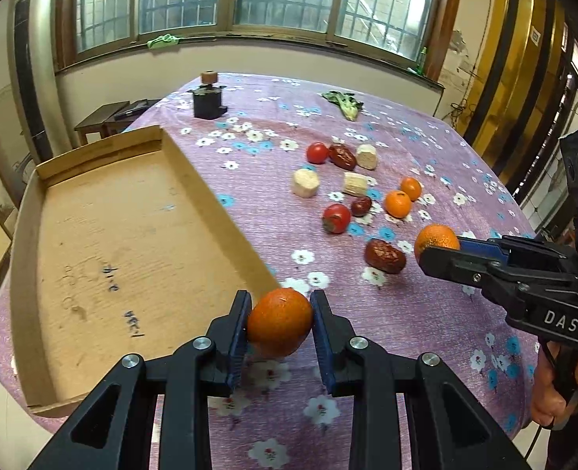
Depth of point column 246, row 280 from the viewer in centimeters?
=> 19.0 cm.
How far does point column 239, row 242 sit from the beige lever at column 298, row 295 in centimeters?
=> No beige lever in view.
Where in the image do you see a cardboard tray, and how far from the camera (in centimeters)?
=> column 114, row 252, 17.9 cm
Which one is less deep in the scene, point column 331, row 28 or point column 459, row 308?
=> Point column 459, row 308.
